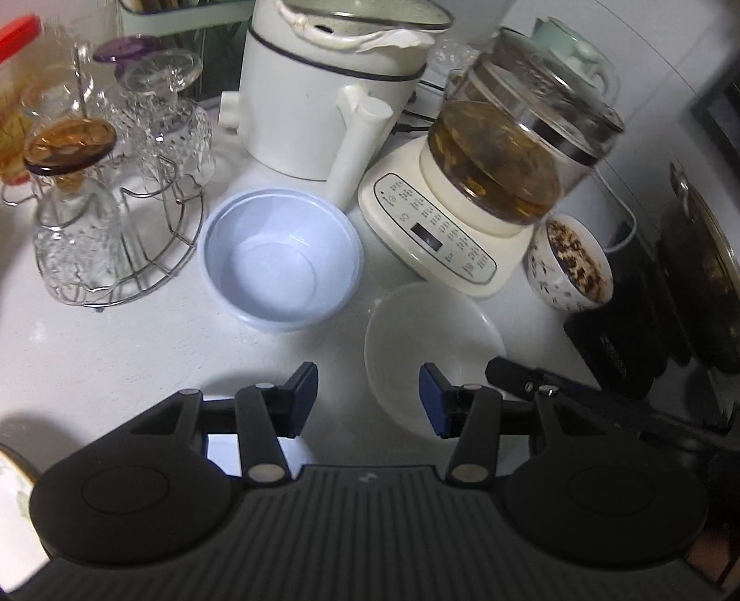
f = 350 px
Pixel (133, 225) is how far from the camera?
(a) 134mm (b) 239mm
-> b
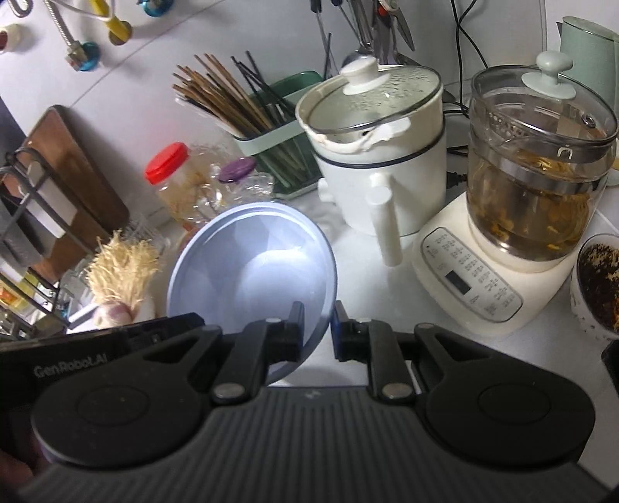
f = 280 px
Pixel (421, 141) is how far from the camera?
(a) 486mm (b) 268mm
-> b
